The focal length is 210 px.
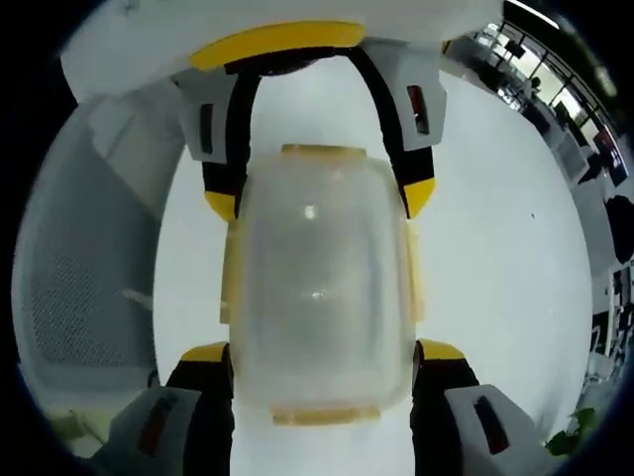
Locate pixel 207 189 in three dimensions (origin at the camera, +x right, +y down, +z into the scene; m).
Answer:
(-0.068, -0.033, 0.110)

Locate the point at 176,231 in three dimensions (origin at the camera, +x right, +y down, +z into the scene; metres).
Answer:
(-0.157, -0.014, 0.191)

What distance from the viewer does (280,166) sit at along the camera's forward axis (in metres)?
0.158

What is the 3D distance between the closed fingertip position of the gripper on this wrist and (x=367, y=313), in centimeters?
2.2

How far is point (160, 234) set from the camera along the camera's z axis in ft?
0.619

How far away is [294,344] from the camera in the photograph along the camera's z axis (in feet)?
0.401

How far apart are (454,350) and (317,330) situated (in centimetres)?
8.3

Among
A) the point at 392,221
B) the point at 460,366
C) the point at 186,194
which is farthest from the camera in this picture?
the point at 186,194

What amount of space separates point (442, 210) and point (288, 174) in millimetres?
184

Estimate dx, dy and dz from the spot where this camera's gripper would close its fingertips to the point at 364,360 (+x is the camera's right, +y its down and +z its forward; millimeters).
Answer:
(17, 20, -7)

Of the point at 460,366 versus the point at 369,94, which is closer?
the point at 460,366

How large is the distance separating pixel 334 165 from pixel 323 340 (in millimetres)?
131

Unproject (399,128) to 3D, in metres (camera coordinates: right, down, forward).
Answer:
(0.033, -0.049, 0.074)

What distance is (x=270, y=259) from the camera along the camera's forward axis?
0.137m

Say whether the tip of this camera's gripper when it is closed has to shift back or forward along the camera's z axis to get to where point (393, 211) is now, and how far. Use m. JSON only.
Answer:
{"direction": "forward", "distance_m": 0.027}

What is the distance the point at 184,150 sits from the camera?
0.741 ft

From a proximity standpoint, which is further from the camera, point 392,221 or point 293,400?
point 392,221

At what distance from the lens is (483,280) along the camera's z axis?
198mm

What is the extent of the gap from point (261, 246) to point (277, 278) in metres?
0.024

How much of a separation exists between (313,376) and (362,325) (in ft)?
0.152

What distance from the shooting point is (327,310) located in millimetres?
130

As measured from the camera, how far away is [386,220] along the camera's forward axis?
0.151 m

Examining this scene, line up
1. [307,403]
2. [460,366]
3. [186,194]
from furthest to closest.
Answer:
[186,194]
[307,403]
[460,366]

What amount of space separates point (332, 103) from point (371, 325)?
0.978 ft

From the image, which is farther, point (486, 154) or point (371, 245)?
point (486, 154)

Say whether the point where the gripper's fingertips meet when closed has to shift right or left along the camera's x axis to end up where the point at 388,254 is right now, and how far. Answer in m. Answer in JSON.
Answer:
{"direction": "right", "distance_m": 0.037}

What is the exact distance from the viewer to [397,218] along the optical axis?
0.153 metres
